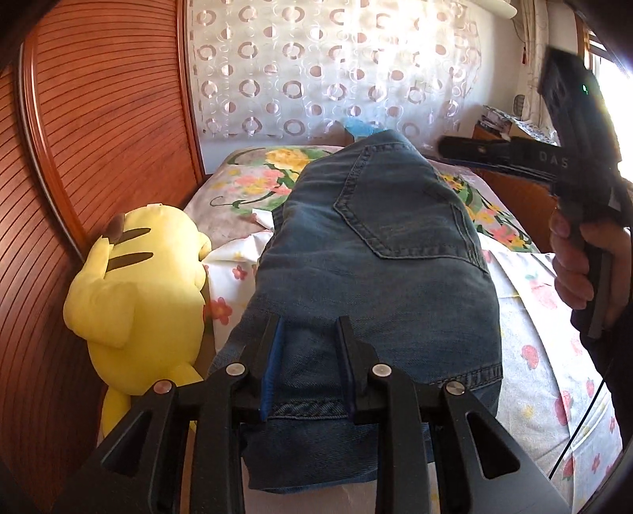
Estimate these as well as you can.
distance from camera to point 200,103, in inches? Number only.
57.7

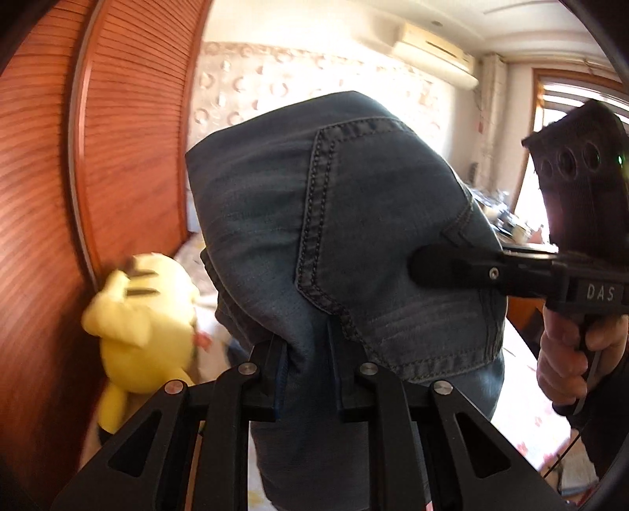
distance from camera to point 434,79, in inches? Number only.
60.1

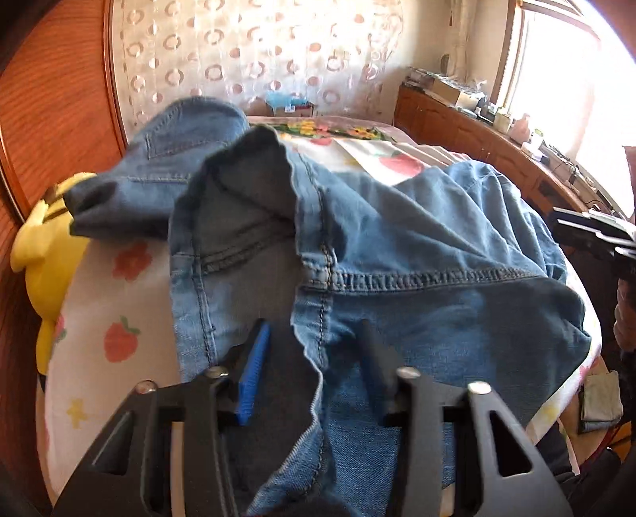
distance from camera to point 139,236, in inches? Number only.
7.6

